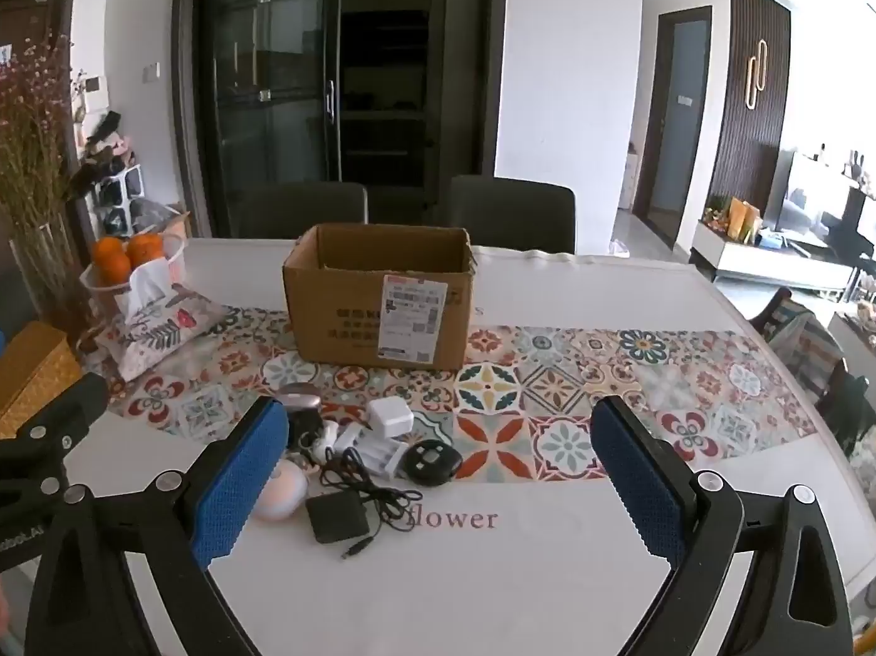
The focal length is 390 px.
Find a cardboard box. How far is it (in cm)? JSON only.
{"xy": [351, 316], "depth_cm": 47.4}
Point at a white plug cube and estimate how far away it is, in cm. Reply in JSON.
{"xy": [389, 415], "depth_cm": 41.1}
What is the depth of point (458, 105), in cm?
166.2
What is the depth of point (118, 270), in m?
0.540
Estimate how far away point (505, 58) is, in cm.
134.9
